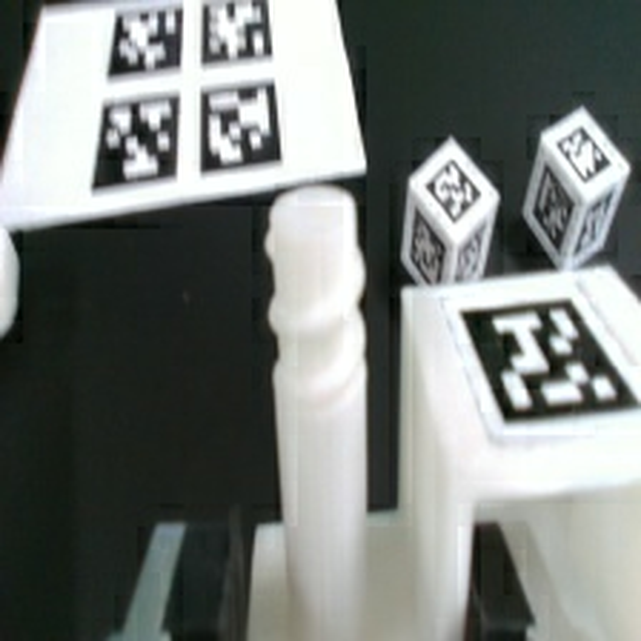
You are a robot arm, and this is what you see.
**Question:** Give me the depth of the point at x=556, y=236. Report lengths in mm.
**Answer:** 221 mm

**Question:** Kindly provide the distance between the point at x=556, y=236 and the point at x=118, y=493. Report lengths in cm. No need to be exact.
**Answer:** 21 cm

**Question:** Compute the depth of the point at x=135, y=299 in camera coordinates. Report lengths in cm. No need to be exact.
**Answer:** 22 cm

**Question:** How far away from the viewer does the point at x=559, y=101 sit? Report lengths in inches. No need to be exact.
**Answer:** 11 in

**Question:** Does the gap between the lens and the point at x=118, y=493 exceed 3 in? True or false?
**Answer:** true

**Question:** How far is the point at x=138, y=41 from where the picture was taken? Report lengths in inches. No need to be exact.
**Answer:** 12 in

